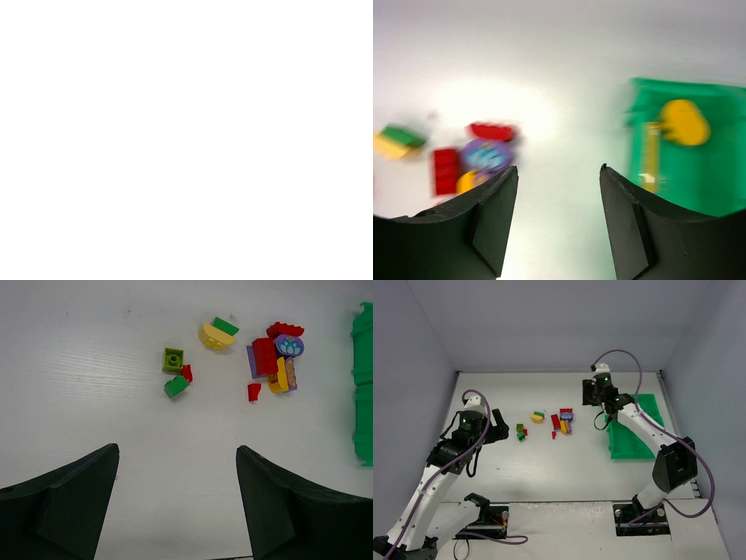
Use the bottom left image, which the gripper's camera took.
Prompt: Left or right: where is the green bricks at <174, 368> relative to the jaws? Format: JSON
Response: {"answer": "left"}

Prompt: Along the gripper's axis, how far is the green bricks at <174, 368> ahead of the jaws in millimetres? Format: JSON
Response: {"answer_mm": 220}

